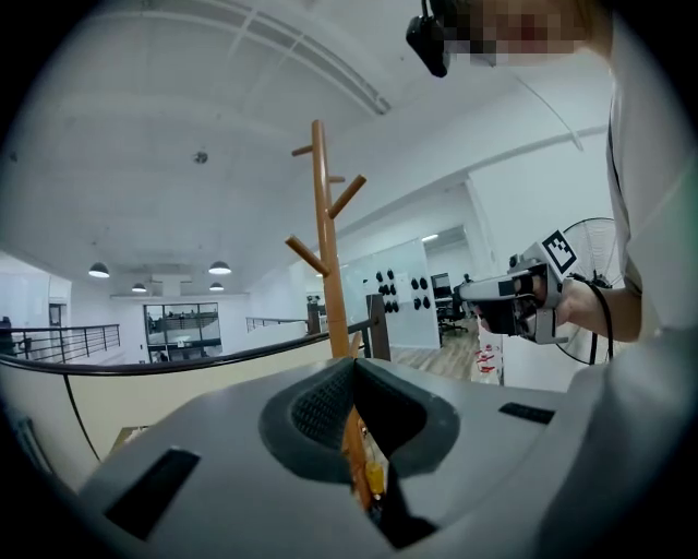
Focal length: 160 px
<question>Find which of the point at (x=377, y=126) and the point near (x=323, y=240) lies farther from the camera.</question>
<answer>point at (x=377, y=126)</answer>
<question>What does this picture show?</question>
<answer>A fisheye view from a gripper shows a wooden stand with pegs in a bright white indoor space, with a person on the right holding a device that has a black-and-white marker on it.</answer>
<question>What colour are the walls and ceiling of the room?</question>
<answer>White</answer>
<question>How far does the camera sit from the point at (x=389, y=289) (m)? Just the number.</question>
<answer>3.82</answer>
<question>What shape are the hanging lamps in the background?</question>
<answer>The hanging lamps are dome-shaped.</answer>
